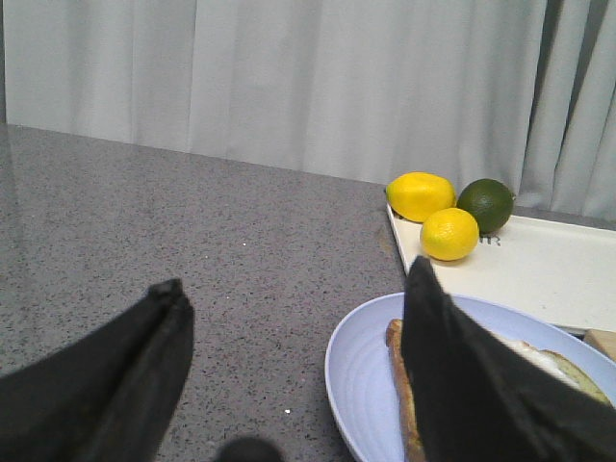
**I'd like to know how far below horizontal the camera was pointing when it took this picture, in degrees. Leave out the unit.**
25

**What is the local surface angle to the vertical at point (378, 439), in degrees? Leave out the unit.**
73

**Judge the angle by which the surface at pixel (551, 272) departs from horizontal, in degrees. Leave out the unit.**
1

